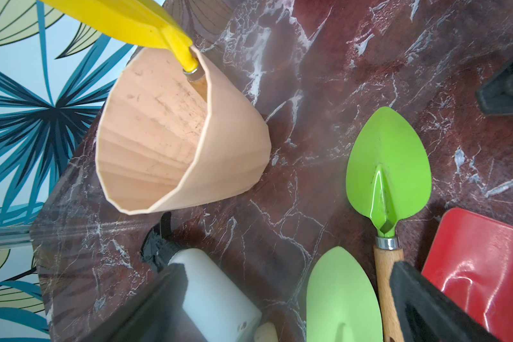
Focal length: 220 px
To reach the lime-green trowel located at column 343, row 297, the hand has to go right.
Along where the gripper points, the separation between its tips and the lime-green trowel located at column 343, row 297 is 5.7 cm.
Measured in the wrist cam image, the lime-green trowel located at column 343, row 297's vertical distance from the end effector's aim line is 11.7 cm down.
